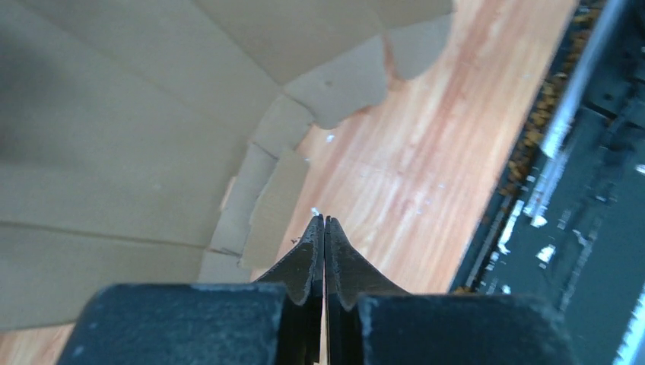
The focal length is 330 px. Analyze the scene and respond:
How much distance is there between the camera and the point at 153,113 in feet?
0.62

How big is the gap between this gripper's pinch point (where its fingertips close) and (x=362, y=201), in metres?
0.12

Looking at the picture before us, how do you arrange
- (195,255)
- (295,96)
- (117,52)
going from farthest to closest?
1. (295,96)
2. (195,255)
3. (117,52)

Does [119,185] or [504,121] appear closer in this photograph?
[119,185]

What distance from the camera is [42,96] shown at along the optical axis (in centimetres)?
13.9

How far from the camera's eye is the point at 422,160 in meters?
0.27

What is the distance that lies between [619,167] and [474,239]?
13.4 cm

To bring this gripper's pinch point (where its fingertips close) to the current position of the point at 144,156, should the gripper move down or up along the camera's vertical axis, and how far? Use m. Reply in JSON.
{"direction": "up", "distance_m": 0.034}

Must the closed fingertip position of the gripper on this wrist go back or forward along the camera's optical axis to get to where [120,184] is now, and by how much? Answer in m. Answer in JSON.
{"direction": "forward", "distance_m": 0.031}

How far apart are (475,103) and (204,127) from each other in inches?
8.45

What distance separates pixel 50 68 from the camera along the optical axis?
5.46 inches

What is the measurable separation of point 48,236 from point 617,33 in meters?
0.42

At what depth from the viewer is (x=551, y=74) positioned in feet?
0.92

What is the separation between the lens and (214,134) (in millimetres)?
234

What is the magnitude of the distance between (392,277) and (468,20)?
22.6cm

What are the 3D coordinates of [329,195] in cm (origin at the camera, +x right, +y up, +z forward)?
(0.1, -0.8, 26.5)

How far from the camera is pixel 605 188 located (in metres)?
0.27

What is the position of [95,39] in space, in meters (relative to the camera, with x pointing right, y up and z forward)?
(-0.107, 0.067, 0.150)

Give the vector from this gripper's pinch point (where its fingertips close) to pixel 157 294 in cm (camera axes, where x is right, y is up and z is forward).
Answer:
(-1.6, 0.6, -11.6)

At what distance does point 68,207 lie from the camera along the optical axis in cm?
15.8

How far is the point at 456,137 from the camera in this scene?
27.1cm

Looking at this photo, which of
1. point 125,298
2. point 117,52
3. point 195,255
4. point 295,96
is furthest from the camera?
point 295,96

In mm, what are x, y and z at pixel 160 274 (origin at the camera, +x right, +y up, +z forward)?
(-110, -59, 214)

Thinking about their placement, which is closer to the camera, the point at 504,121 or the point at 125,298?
the point at 125,298

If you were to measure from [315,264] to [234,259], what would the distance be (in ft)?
0.60

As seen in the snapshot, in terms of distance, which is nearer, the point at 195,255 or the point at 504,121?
the point at 195,255

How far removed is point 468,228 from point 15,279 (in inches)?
10.95
